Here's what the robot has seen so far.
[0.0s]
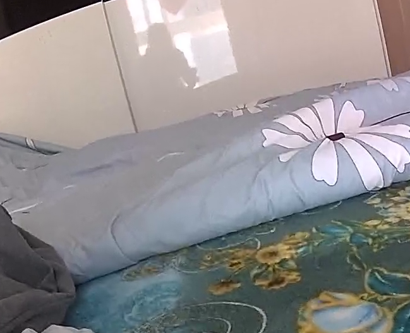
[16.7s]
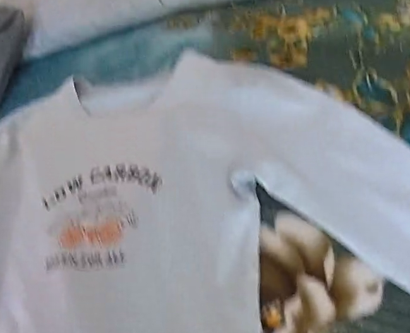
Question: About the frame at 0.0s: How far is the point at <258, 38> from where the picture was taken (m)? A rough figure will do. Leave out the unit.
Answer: 1.8

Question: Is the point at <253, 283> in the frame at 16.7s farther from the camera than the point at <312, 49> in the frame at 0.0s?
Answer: Nope

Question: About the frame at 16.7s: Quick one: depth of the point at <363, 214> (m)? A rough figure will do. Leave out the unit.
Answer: 0.4

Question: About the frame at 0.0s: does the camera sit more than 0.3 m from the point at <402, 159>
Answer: Yep

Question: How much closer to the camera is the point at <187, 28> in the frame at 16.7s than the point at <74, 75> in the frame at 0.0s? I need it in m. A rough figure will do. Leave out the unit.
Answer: 1.2

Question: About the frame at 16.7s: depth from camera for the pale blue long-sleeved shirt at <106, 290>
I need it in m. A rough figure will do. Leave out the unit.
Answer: 0.4

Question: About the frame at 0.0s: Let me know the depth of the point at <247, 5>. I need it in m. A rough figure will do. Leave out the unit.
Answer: 1.8

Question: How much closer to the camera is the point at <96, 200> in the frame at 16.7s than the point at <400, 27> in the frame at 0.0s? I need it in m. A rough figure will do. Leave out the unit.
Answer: 2.8

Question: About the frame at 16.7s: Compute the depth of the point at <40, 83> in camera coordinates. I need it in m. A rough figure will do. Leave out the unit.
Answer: 0.6

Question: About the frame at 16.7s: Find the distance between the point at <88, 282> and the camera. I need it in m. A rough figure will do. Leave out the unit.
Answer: 0.4

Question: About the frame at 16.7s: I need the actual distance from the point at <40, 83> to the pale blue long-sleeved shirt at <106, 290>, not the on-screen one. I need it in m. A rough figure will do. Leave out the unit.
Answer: 0.4

